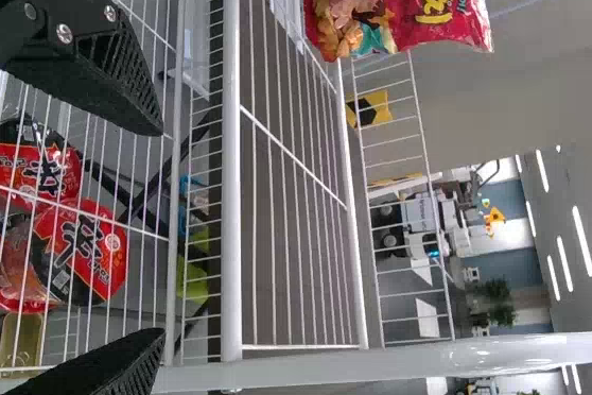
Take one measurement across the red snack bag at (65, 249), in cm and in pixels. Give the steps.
Real span ~ 11.4 cm
Edge pixels: (60, 300), (70, 211)
Apparent span = sqrt((70 - 60)**2 + (300 - 211)**2) = 90 px
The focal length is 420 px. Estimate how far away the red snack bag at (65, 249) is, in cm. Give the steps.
Distance from the camera = focal length * real span / apparent span = 420 * 11.4 / 90 = 53.2 cm
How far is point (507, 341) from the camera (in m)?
0.193
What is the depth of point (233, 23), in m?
0.309
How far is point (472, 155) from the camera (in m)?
2.153
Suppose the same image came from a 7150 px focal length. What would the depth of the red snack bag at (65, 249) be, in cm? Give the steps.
Distance from the camera = focal length * real span / apparent span = 7150 * 11.4 / 90 = 905.7 cm
